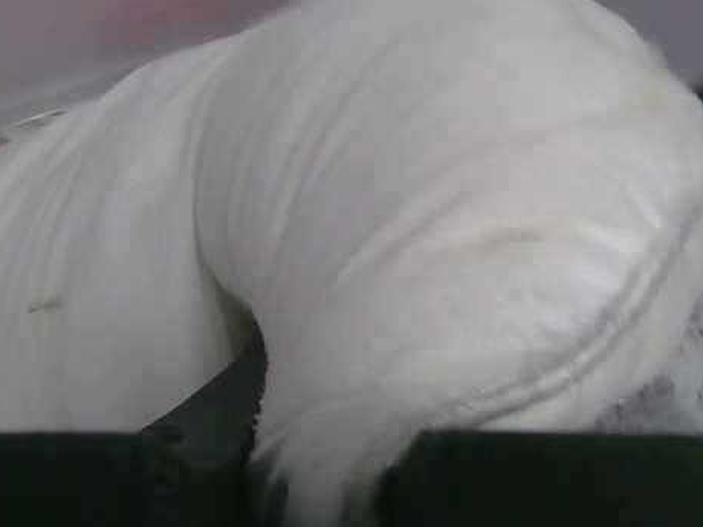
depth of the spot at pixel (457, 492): 0.03 m
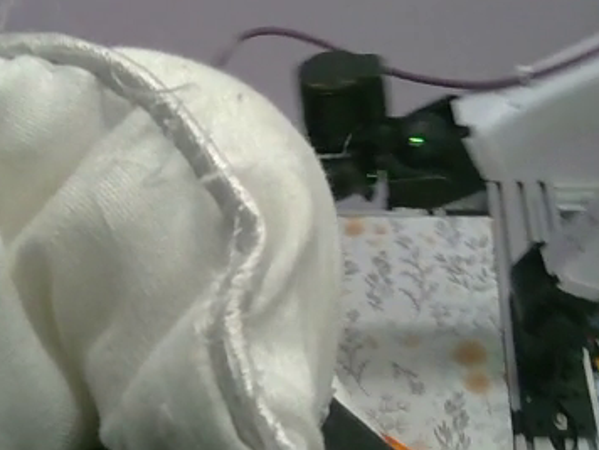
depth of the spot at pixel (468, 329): 0.79 m
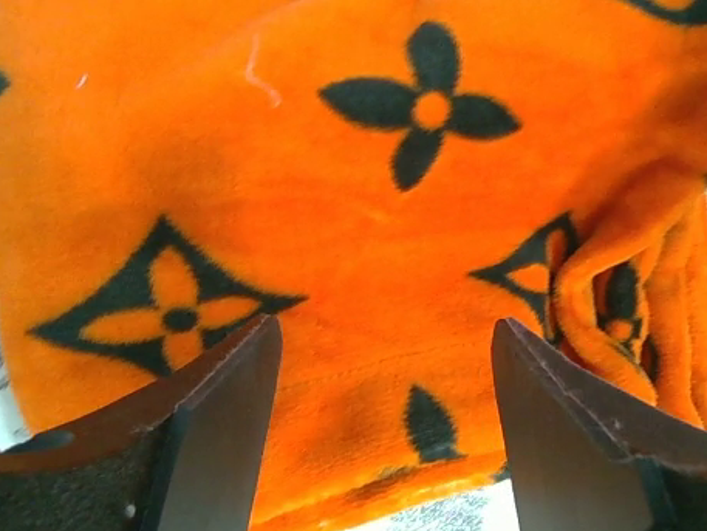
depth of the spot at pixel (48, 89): 0.19 m
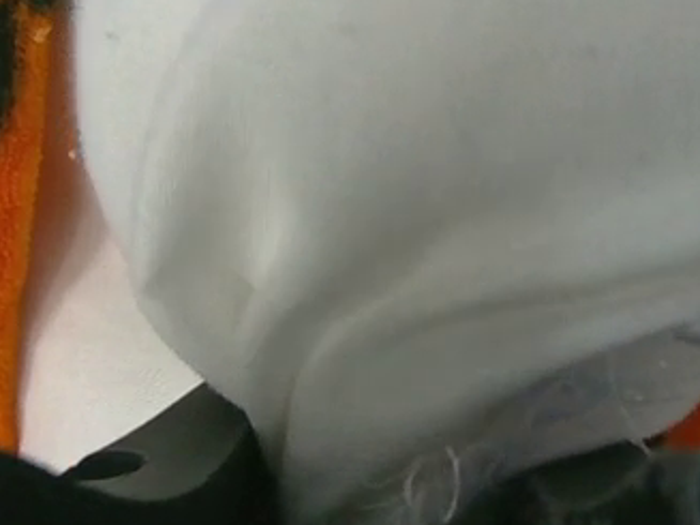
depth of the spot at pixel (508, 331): 0.09 m
